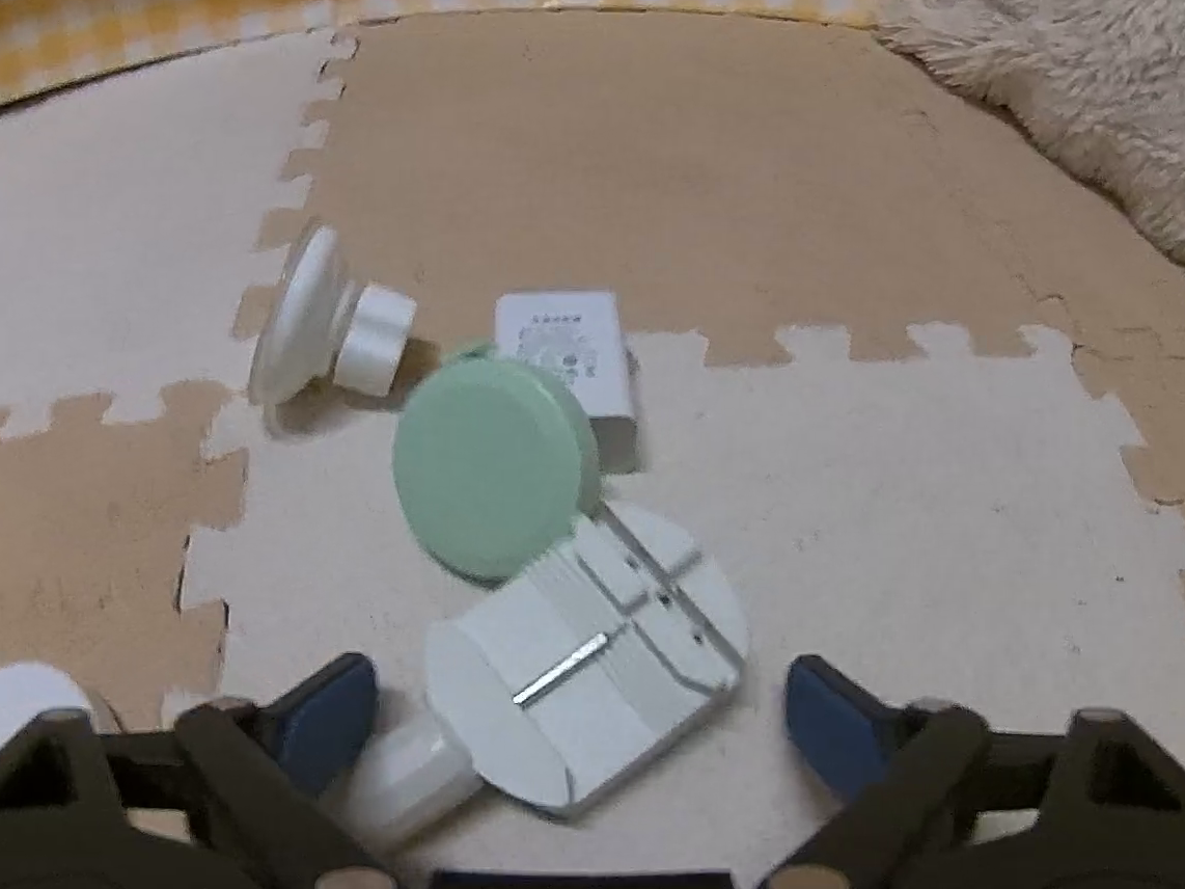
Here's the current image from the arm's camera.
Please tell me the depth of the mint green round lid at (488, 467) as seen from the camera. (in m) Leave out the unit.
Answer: 0.17
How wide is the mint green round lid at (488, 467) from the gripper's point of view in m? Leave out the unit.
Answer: 0.05
